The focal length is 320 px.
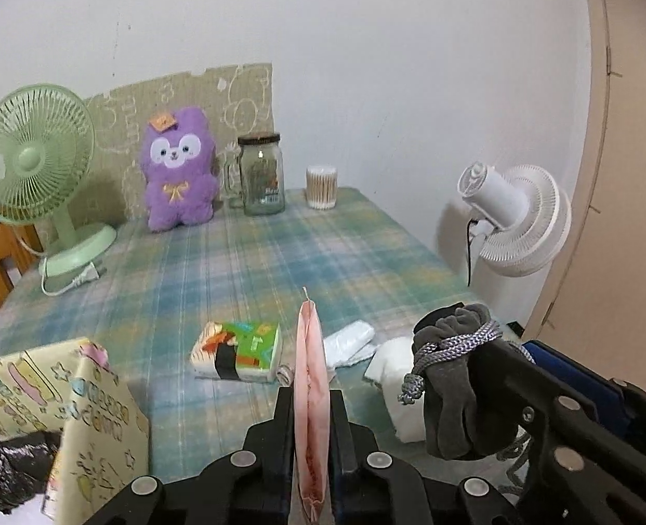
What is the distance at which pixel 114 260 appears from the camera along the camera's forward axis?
0.44 meters

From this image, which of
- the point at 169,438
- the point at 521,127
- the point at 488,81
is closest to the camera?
the point at 169,438

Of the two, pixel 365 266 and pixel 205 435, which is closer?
pixel 205 435

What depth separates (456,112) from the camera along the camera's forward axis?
68.9cm

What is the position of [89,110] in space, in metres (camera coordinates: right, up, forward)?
(-0.436, 0.319, 0.447)

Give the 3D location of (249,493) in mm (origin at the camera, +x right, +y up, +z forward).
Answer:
(-18, -57, 63)

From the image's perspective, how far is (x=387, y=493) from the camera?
6.0 cm

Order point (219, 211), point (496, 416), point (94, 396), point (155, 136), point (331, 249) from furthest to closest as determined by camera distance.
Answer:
point (219, 211) → point (155, 136) → point (331, 249) → point (94, 396) → point (496, 416)

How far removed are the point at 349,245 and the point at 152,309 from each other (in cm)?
27.8

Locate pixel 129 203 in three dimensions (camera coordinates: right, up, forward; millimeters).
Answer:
(-393, 137, 569)

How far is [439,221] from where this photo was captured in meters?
0.84

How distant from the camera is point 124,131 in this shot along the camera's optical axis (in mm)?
499

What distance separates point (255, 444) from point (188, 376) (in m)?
0.20

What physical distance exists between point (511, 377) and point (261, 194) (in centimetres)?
50.1

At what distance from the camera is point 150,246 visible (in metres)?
0.47

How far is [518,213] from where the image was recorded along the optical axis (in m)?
0.62

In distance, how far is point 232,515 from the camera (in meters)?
0.05

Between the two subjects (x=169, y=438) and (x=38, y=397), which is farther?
(x=169, y=438)

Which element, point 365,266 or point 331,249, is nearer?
point 365,266

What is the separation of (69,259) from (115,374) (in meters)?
0.40

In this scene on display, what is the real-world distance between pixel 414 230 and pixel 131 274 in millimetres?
678

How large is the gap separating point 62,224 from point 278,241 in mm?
399

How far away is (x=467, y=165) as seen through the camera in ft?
2.54
